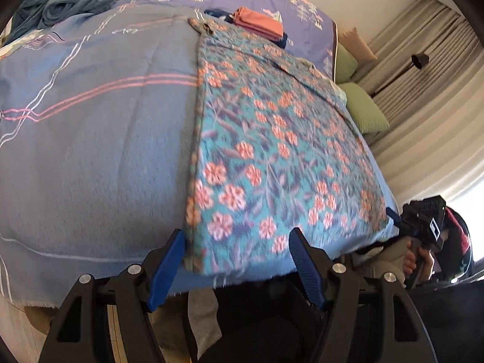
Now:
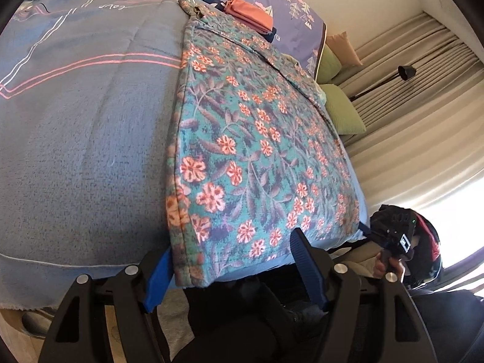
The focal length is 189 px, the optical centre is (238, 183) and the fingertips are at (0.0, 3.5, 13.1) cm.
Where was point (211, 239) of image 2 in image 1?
[234, 234]
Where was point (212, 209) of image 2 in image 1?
[234, 207]
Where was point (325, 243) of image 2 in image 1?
[352, 241]
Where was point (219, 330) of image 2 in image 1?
[245, 328]
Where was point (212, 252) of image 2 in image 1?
[235, 247]
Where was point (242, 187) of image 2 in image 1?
[262, 187]
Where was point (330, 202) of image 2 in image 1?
[353, 199]
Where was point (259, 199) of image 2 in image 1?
[279, 197]
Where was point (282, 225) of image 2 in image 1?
[303, 221]
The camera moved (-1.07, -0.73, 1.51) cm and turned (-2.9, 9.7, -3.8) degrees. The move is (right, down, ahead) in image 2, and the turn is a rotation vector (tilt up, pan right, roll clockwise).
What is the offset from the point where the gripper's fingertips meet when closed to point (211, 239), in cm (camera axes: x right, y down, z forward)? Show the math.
In image 1: (234, 234)
Lens distortion: small
Corrected for the turn = (234, 234) rotated by (2.9, -9.7, 3.8) degrees = (199, 223)
Disparity in y = 223 − 239 = -16 px
Pixels from centre = 223 − 183 = 40 px
Depth = (focal length × move down − pixels from centre × move ahead) / disparity = (189 × (-0.73) − 40 × 1.51) / (-16) = (-137.97 − 60.4) / (-16) = -198.37 / (-16) = 12.4 cm
Right of the camera = (x − centre x) × depth / focal length = (211 − 238) × 12.4 / 189 = -1.8 cm
Down from the camera = (y − centre y) × depth / focal length = (239 − 183) × 12.4 / 189 = 3.7 cm
Offset = (right, down, depth) − fingertips = (-1.8, 3.7, 12.4) − (0.0, 3.5, 13.1) = (-1.8, 0.2, -0.7) cm
Would the fingertips close on that exact spot? yes
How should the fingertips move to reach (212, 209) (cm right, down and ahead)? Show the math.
In image 1: (234, 207)
Lens distortion: small
Corrected for the turn = (234, 207) rotated by (2.9, -9.7, 3.8) degrees = (200, 196)
Disparity in y = 196 − 209 = -13 px
Pixels from centre = 196 − 183 = 13 px
Depth = (focal length × move down − pixels from centre × move ahead) / disparity = (189 × (-0.73) − 13 × 1.51) / (-13) = (-137.97 − 19.63) / (-13) = -157.6 / (-13) = 12.1 cm
Right of the camera = (x − centre x) × depth / focal length = (212 − 238) × 12.1 / 189 = -1.7 cm
Down from the camera = (y − centre y) × depth / focal length = (209 − 183) × 12.1 / 189 = 1.7 cm
Offset = (right, down, depth) − fingertips = (-1.7, 1.7, 12.1) − (0.0, 3.5, 13.1) = (-1.7, -1.8, -1.0) cm
Would the fingertips close on that exact spot? no
